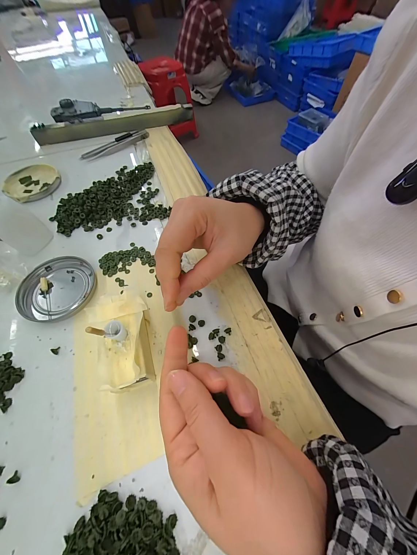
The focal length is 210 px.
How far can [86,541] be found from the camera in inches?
5.32

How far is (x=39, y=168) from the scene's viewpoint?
1.127 feet

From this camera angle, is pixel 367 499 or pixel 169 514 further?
pixel 169 514

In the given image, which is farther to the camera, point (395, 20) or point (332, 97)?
point (332, 97)

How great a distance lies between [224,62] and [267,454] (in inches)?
116.58

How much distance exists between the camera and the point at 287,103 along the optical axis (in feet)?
7.03

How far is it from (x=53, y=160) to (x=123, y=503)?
46.7 cm

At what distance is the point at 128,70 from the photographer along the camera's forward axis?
22.34 inches

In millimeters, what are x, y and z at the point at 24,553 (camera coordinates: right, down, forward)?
(-122, 183, 138)

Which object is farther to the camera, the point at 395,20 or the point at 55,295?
the point at 55,295

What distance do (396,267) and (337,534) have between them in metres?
0.17

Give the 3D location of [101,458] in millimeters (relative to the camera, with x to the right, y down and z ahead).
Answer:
(-83, 141, 163)

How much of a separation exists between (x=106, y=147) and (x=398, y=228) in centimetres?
44.5

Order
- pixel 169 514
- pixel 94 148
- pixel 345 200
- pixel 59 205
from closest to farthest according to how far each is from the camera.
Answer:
pixel 169 514
pixel 345 200
pixel 59 205
pixel 94 148

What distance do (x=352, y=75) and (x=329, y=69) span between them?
380 mm

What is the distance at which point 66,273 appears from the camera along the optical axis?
9.75 inches

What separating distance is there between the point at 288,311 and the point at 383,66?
11.39 inches

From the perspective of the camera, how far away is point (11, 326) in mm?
218

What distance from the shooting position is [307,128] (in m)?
1.60

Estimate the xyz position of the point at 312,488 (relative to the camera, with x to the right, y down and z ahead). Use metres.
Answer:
(0.055, 0.112, 0.111)

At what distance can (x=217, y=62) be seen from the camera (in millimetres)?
2074

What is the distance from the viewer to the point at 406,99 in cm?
15.1

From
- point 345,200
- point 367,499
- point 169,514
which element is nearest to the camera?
point 367,499
